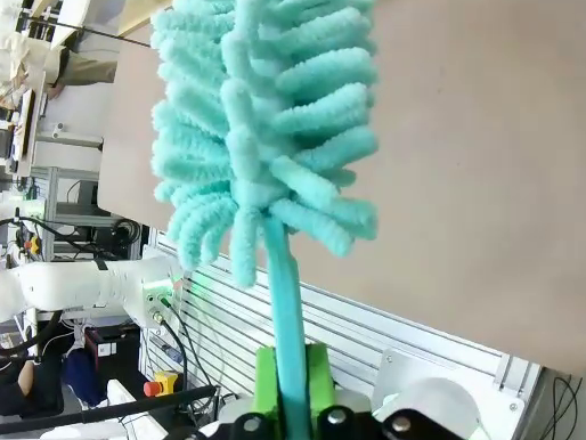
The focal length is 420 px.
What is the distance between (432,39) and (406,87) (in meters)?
0.069

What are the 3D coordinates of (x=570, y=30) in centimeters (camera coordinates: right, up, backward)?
(27.4, 19.2, -31.3)

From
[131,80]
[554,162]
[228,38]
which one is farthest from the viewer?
[131,80]

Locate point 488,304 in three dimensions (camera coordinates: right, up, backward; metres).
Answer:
(0.197, -0.082, -0.380)

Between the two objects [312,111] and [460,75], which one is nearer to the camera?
[312,111]

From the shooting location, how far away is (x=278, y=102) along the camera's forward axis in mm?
110

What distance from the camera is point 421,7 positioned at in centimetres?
45.8

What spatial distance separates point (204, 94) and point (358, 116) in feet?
0.139

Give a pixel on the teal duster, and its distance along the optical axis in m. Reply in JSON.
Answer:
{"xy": [261, 116], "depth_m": 0.107}

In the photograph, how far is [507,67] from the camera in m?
0.370

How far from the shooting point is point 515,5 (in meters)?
0.356

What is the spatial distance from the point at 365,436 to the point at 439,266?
36.3 cm

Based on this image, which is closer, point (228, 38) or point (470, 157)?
point (228, 38)

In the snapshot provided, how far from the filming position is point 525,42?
0.353 m

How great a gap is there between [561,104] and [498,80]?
0.074 meters

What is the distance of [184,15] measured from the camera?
111 mm

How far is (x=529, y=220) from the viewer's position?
354 millimetres

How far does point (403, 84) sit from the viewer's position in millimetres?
480
